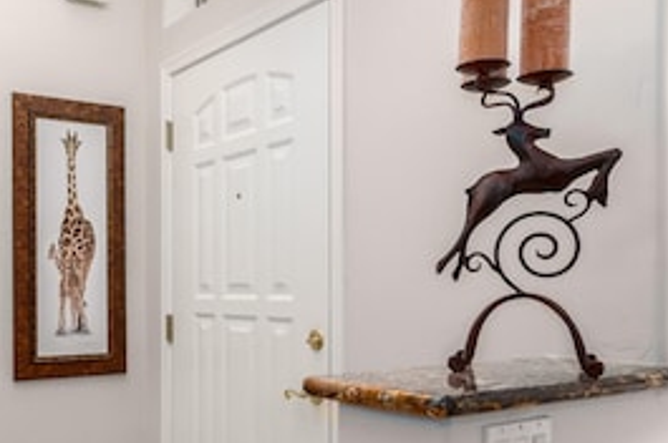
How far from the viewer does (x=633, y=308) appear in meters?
1.48

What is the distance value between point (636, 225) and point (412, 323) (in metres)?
0.57

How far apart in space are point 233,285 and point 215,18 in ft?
3.08

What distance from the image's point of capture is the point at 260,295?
2.39 metres

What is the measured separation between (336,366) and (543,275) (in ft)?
2.29

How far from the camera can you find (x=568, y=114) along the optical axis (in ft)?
5.25

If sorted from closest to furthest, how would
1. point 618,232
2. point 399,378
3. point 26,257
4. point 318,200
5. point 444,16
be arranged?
point 399,378, point 618,232, point 444,16, point 318,200, point 26,257

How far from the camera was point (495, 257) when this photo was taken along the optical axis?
1.67 meters

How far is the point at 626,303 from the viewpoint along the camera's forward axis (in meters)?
1.49

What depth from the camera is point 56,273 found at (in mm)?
2703

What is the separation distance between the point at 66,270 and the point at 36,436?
64 cm

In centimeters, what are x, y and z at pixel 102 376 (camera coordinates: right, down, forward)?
(-91, 61, 280)

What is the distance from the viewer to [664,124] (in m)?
1.47

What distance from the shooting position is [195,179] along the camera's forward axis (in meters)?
2.72

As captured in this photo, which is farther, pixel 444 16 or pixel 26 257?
pixel 26 257

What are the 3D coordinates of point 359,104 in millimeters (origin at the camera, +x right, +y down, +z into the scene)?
(50, -307, 2035)

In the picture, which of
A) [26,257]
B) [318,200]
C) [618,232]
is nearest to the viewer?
[618,232]

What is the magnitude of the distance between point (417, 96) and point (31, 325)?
1.65m

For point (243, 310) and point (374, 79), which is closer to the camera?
point (374, 79)

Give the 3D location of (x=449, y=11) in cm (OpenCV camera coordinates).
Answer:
(25, -48, 183)

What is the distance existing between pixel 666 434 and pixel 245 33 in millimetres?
1652

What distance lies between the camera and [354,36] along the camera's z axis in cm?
206
